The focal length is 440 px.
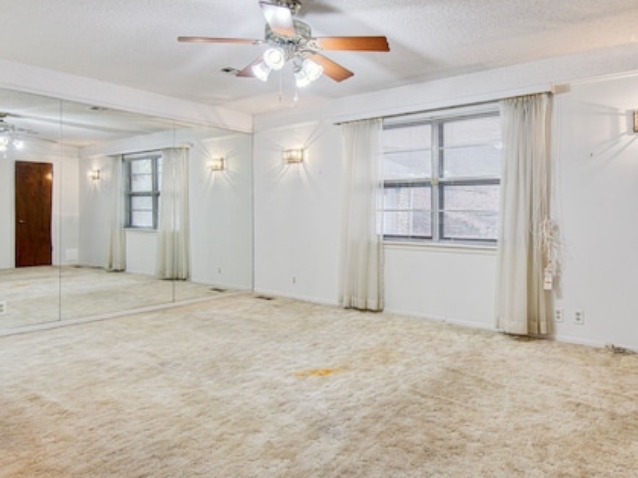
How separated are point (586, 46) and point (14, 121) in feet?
18.2

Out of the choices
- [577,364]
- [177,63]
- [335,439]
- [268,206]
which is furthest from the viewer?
[268,206]

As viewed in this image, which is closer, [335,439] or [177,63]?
[335,439]

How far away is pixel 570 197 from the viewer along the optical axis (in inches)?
155

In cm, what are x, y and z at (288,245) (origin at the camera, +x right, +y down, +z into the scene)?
(-41, 8, 627)

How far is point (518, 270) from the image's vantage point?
13.6ft

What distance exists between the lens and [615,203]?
3.71 metres

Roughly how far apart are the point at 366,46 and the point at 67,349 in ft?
11.8

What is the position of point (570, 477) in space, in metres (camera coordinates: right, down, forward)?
(1.16, 1.09, 2.04)

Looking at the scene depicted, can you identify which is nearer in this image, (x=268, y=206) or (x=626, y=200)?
(x=626, y=200)

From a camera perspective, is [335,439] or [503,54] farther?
[503,54]

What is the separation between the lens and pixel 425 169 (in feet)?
16.4

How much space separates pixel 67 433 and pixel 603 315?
411 cm

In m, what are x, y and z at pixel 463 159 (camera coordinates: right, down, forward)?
(1.60, -0.88, 4.70)

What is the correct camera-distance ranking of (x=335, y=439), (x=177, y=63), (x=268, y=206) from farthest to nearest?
(x=268, y=206)
(x=177, y=63)
(x=335, y=439)

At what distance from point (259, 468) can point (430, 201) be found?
11.6ft

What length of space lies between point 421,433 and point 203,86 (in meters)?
4.31

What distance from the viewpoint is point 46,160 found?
4930 mm

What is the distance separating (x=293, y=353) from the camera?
3.88 metres

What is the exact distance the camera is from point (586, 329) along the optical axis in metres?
3.93

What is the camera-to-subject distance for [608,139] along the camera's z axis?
371cm

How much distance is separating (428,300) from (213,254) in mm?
3159

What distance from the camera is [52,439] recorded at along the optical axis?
8.30ft
